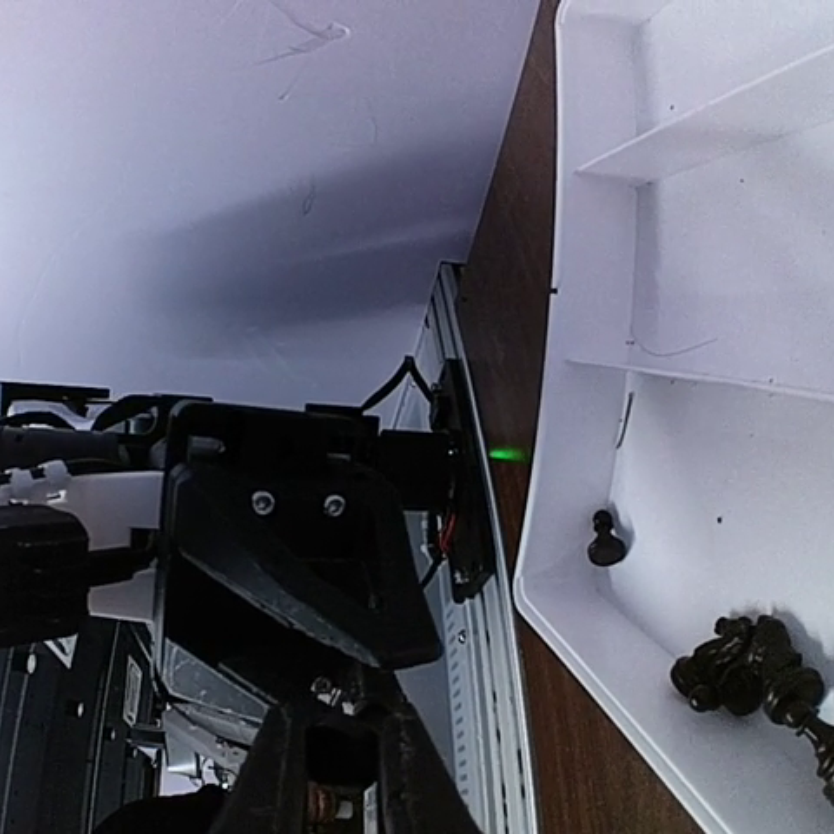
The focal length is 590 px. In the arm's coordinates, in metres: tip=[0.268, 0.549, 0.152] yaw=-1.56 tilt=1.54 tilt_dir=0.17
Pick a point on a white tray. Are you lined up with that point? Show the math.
White tray: pixel (718, 296)
Spot straight below the gripper: (815, 689)
Error right in the image ≈ 0.055 m, after correcting for the viewing angle (in raw pixels, the point is left of the landing spot)
Error up in the image ≈ 0.117 m
Image right, in the arm's axes = (cos(yaw), sin(yaw)) = (cos(-1.56), sin(-1.56)) = (0.011, -1.000)
Image up, in the arm's axes = (-sin(yaw), cos(yaw)) = (1.000, 0.011)
Move = error right × image right + error up × image up = 0.055 × (0.011, -1.000) + 0.117 × (1.000, 0.011) = (0.118, -0.054) m
New position = tip + move = (0.268, 0.549) + (0.118, -0.054) = (0.386, 0.495) m
Length of the move = √(0.118² + (-0.054)²) = 0.130 m
Lined up (within 0.02 m)? 0.130 ≥ 0.02, so no
